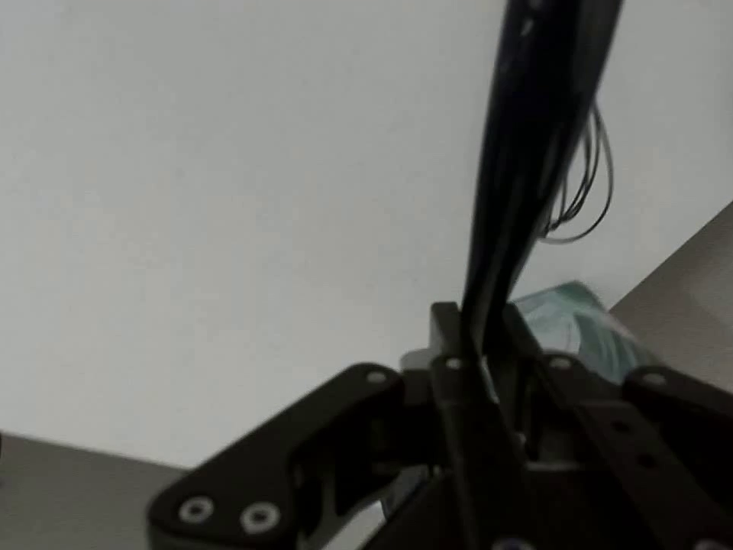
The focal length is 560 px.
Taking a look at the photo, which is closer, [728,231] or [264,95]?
[264,95]

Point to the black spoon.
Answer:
[538, 137]

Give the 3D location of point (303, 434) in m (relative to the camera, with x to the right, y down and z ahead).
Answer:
(-0.011, 0.029, 0.101)

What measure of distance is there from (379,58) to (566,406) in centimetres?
22.5

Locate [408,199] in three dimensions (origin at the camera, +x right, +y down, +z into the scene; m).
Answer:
(0.026, -0.047, 0.347)

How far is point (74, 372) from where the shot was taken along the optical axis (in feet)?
1.107

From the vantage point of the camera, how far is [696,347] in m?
0.617

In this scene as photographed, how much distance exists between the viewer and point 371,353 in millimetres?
425

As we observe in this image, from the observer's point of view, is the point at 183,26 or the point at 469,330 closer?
the point at 469,330

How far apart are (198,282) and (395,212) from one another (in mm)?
126

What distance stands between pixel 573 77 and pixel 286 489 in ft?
0.295

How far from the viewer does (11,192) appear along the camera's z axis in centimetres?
26.3

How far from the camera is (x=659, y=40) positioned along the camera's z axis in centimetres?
33.7

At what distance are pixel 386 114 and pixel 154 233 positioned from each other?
0.140 meters

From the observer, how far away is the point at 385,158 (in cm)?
32.3

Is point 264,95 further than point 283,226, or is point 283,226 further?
point 283,226

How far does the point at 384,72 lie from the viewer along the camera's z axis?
0.951 feet

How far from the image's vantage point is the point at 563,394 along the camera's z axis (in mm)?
113
